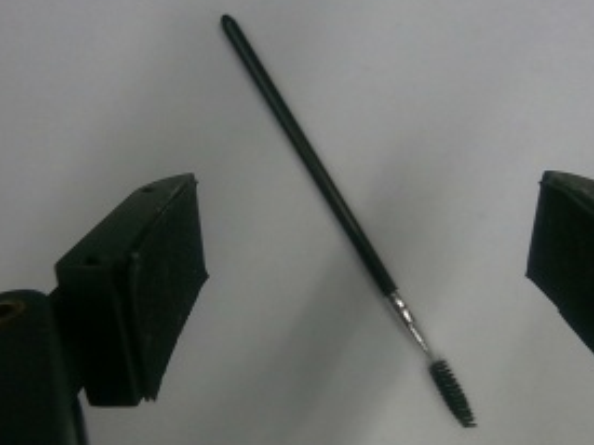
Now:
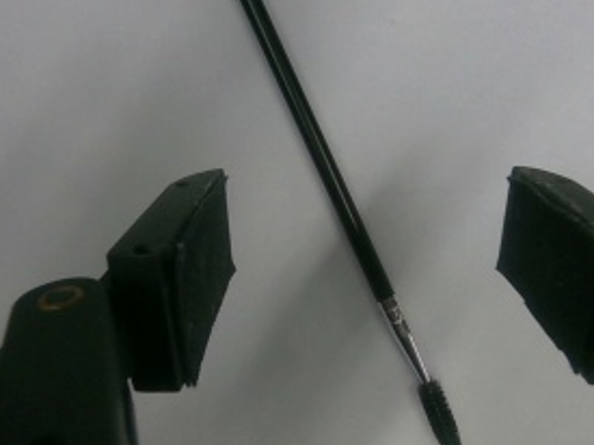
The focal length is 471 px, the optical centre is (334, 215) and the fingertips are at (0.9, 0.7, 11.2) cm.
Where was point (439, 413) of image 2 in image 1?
[450, 388]
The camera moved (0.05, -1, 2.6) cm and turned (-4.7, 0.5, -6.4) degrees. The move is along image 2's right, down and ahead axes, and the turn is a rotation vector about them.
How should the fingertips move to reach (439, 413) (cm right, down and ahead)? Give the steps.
In image 1: (450, 388)
Lens distortion: small
With the camera's turn undone = (450, 388) rotated by (4.7, -0.5, 6.4) degrees = (425, 356)
Shift in y = 356 - 413 = -57 px
Pixels from centre = 356 - 215 = 141 px
Depth = (focal length * move down - pixels from centre * move ahead) / shift = (471 * (-1) - 141 * 2.6) / (-57) = (-471 - 366.6) / (-57) = -837.6 / (-57) = 14.7 cm
Right of the camera = (x - centre x) * depth / focal length = (439 - 334) * 14.7 / 471 = 3.3 cm
Down from the camera = (y - centre y) * depth / focal length = (413 - 215) * 14.7 / 471 = 6.2 cm
From the fingertips = (right, down, depth) - fingertips = (3.3, 6.2, 14.7) - (0.9, 0.7, 11.2) = (2.4, 5.5, 3.5) cm
Between the fingers? no
